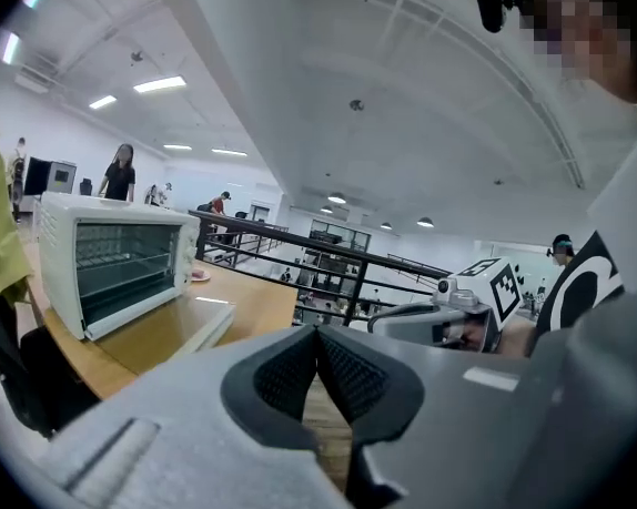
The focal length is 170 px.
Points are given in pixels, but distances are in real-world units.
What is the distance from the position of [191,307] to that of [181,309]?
3.3 centimetres

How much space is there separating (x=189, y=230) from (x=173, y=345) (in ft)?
1.198

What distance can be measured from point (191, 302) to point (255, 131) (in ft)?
7.631

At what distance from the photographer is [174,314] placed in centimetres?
36.6

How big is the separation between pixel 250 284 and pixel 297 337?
74.4 centimetres

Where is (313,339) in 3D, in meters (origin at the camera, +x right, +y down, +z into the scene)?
(-0.003, 0.056, 0.103)

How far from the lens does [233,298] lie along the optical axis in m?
0.580

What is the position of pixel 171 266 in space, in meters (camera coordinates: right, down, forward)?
(-0.490, 0.047, 0.452)

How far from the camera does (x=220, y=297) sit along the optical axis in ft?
1.813

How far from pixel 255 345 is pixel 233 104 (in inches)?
83.55

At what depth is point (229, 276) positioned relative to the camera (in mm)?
766

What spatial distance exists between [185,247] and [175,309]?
208mm

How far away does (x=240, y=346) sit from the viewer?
0.252ft

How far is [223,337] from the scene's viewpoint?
0.371 meters

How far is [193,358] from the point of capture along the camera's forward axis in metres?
0.060

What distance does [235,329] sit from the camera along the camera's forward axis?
1.377 feet

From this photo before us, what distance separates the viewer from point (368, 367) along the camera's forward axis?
68mm

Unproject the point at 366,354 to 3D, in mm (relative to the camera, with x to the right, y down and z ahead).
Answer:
(24, 49, 74)
